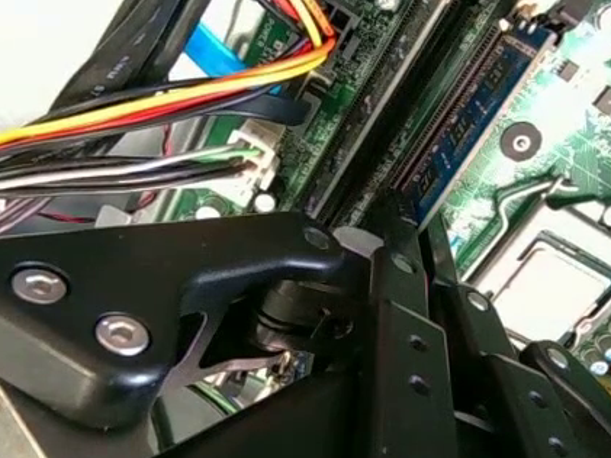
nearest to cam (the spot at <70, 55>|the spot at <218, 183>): spot at <218, 183>
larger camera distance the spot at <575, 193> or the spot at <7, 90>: spot at <7, 90>
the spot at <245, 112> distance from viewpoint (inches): 5.0
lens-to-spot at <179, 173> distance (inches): 5.4
